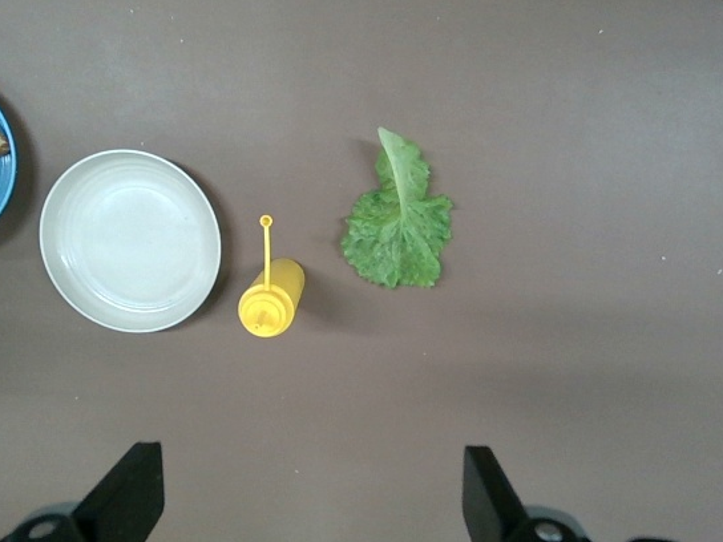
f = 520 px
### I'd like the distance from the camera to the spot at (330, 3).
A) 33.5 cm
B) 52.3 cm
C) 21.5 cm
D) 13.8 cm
B)

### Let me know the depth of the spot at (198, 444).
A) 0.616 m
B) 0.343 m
A)

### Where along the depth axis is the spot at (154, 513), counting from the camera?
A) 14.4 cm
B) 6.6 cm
A)

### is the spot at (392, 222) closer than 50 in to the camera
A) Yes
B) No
A)

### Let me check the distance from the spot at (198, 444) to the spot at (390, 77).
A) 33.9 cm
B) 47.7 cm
B)

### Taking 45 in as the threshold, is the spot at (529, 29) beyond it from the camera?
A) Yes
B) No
B)

